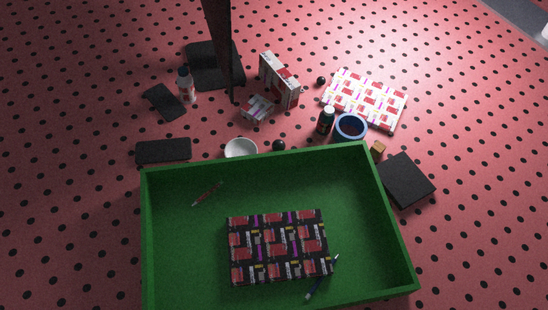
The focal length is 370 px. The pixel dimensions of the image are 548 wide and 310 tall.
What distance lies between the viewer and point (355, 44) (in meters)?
1.33

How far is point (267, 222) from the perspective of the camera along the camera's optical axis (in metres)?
0.94

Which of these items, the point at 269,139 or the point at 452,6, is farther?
the point at 452,6

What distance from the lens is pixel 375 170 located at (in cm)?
98.0

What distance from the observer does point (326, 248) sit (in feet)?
3.00

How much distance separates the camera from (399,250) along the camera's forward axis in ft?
2.90

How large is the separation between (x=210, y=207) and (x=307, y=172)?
28.3 centimetres

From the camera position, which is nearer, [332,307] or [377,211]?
[332,307]

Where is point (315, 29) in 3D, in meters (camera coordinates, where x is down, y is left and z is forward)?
(-0.460, -0.150, 1.363)

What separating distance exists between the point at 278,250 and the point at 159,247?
290 millimetres

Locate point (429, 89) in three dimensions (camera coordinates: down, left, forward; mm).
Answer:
(-219, -520, 1247)

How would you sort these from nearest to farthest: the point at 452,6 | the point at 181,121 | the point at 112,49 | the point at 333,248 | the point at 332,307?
the point at 332,307
the point at 333,248
the point at 181,121
the point at 112,49
the point at 452,6

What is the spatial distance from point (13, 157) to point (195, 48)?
62.4 centimetres

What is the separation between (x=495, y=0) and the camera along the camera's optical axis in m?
1.51

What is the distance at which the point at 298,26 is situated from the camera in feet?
4.48

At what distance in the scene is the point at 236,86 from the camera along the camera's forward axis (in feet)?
3.92

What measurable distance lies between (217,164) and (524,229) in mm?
840
